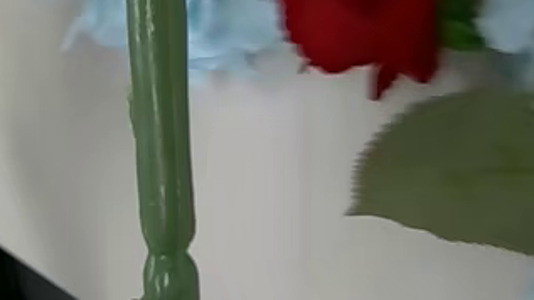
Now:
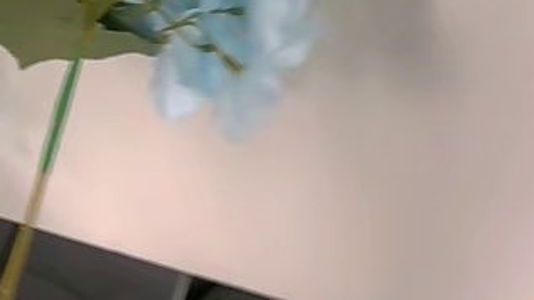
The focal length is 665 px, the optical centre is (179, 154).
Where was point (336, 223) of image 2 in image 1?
out of view
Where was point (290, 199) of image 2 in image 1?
out of view
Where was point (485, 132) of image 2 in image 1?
out of view
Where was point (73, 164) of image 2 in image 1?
out of view
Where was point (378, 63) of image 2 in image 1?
out of view
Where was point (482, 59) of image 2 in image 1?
out of view
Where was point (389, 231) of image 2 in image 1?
out of view
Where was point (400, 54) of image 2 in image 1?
out of view
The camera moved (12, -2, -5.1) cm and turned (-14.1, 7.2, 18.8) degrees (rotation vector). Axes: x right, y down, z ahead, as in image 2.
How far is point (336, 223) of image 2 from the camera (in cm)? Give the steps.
In image 1: out of view, so can't triangulate
Depth by eye ≈ 38.0 cm
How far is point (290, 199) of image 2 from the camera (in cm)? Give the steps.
In image 1: out of view, so can't triangulate
Depth by eye ≈ 38.6 cm
